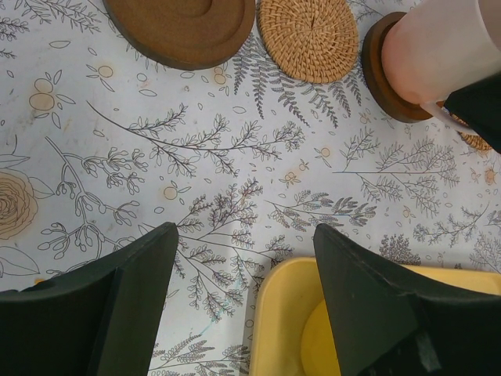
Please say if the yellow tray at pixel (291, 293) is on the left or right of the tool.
Right.

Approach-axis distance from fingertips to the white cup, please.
Approximately 14.7 cm.

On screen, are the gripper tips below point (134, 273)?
No.

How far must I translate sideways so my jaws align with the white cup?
Right: 14.8 cm.

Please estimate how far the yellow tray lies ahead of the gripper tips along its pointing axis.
Approximately 0.8 cm.

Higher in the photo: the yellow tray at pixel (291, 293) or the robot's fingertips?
The robot's fingertips.

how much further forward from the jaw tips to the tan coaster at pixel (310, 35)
Approximately 18.5 cm.

